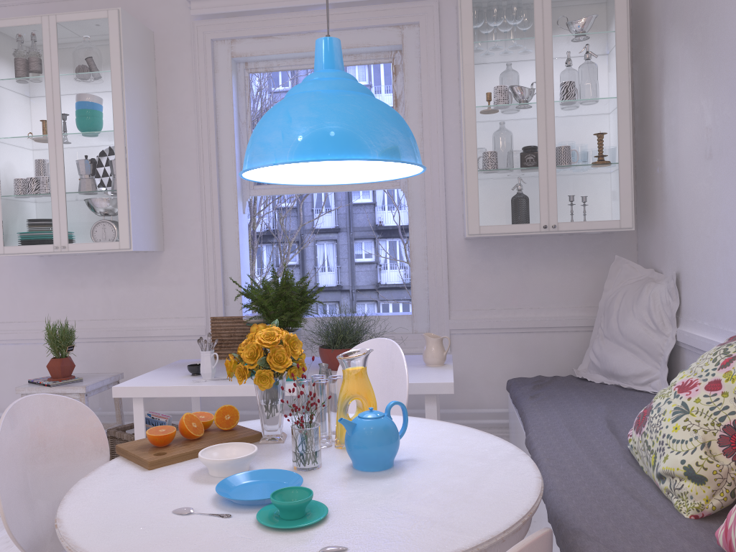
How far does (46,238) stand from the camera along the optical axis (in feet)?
11.6

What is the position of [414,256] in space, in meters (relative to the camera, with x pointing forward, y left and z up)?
(3.71, -0.27, 0.11)

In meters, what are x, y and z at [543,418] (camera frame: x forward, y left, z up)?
(2.55, -0.70, -0.57)

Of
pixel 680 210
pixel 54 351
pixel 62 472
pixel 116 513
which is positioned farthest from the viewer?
pixel 54 351

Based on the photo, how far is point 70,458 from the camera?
1694 mm

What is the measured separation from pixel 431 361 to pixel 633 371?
948 mm

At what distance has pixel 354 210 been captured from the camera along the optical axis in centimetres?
707

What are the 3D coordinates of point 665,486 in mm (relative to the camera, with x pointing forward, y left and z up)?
(1656, -772, -546)

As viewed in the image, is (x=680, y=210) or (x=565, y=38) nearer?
(x=680, y=210)

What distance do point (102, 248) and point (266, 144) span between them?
2.10m

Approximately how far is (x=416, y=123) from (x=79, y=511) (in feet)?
9.29

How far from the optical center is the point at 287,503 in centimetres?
126

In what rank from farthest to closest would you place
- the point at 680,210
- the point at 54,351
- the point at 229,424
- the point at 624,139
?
the point at 54,351 → the point at 624,139 → the point at 680,210 → the point at 229,424

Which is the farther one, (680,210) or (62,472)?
(680,210)

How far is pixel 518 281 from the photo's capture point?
3.60 m

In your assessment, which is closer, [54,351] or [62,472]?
[62,472]

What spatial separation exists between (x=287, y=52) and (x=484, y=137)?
1343 mm

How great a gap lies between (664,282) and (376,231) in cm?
424

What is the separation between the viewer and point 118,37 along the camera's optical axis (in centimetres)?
343

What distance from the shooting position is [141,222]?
3579mm

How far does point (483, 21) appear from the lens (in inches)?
126

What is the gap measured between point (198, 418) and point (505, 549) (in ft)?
3.23

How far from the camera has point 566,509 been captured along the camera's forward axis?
5.43ft
